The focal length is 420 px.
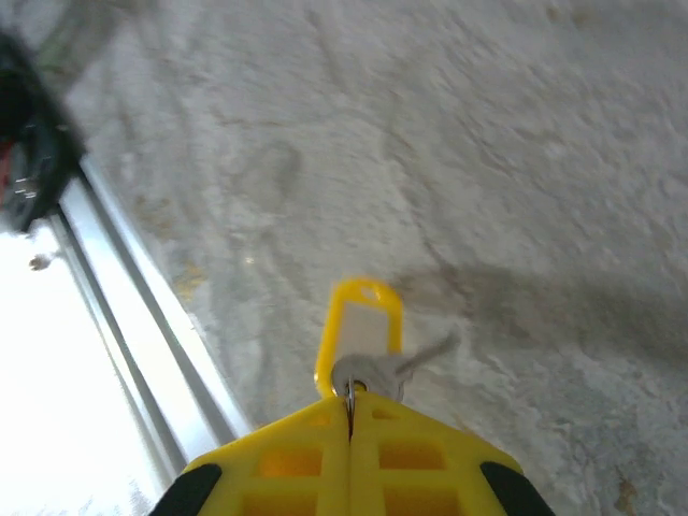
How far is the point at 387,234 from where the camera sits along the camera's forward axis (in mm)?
139

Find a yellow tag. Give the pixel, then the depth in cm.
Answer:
[364, 320], 11.8 cm

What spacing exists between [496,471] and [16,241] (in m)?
0.34

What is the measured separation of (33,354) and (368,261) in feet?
0.78

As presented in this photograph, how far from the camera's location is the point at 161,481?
0.18 m

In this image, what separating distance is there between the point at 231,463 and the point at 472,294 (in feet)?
0.27

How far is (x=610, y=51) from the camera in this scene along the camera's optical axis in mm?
111

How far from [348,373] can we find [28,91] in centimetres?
31.6

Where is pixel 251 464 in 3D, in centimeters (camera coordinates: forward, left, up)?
(6.5, 1.5, -3.2)

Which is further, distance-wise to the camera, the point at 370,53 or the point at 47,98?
the point at 47,98

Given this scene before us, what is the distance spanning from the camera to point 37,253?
0.27m

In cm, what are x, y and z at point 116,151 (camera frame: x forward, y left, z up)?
(23.5, 12.9, 6.1)

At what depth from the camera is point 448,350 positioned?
0.12 metres

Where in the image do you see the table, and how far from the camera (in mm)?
[516,161], 120 mm

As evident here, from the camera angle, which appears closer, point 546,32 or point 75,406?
point 546,32

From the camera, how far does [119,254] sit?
22.2 centimetres

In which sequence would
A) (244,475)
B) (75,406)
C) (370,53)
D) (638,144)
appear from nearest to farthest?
(244,475)
(638,144)
(370,53)
(75,406)

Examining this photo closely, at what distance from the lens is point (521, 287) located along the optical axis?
0.12 meters

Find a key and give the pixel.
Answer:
(364,378)

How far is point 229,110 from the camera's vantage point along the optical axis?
188 millimetres
